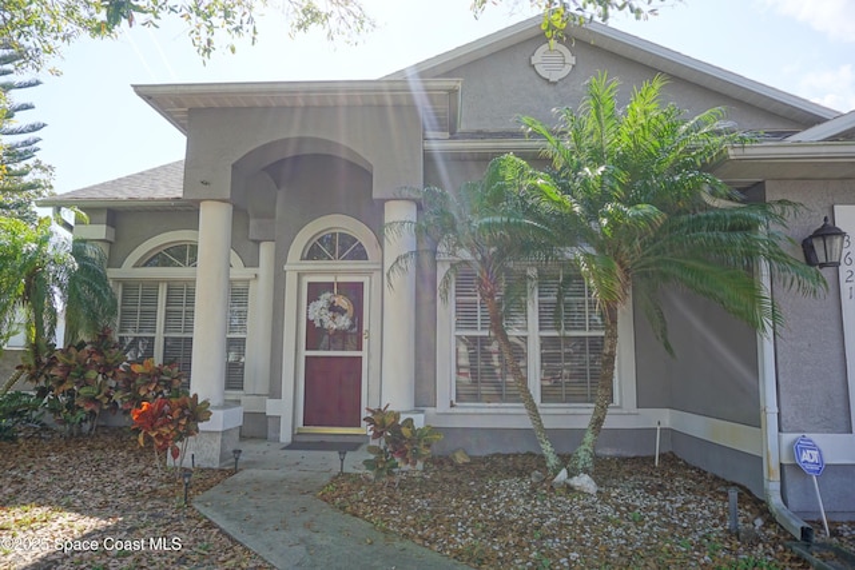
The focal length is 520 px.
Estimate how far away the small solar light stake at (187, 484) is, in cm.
507.4
